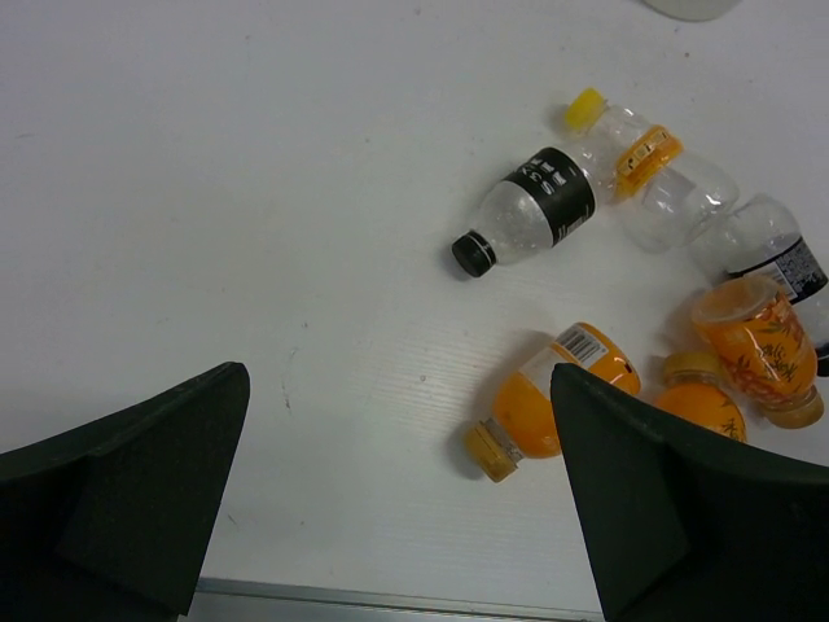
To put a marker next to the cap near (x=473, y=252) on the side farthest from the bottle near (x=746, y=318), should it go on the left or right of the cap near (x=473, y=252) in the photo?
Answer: left
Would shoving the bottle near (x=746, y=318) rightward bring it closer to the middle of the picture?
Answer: no
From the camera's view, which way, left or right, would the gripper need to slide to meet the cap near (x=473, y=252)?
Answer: right
